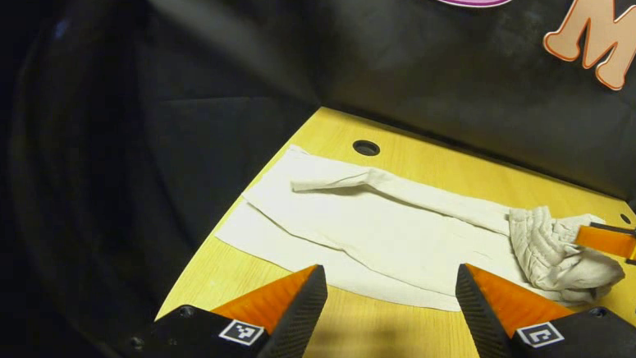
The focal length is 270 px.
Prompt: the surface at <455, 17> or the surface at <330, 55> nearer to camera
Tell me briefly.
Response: The surface at <455, 17>, it seems.

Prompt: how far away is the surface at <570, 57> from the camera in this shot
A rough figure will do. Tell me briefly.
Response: I'd estimate 28cm.

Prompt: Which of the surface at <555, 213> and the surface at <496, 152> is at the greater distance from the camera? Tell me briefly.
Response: The surface at <496, 152> is deeper.

